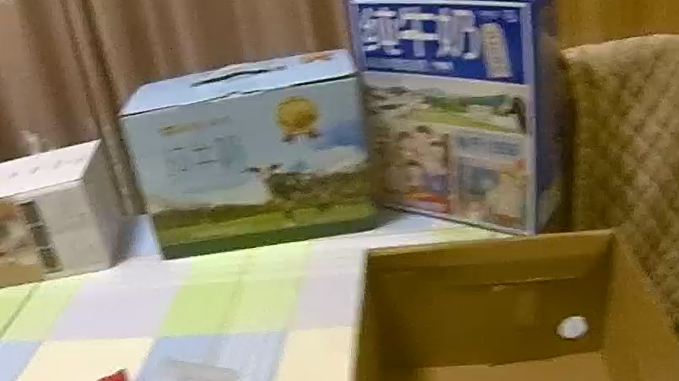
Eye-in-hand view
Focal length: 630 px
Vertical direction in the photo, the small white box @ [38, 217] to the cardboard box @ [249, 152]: up.
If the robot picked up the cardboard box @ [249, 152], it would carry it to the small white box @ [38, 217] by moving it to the left in the frame.
